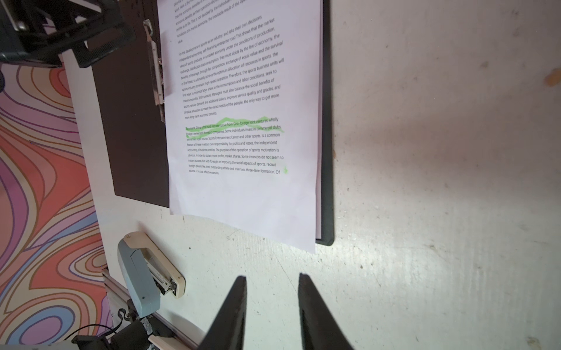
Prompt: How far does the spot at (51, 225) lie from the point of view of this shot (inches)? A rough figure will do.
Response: The distance from the camera to the spot at (51, 225) is 21 in.

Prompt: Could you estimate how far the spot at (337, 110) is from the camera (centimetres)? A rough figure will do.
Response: The spot at (337, 110) is at a depth of 15 cm.

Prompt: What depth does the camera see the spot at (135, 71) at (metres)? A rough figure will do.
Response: The depth of the spot at (135, 71) is 0.32 m.

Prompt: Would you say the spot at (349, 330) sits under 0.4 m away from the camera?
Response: Yes

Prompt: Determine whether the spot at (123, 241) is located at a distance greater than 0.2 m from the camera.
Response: Yes

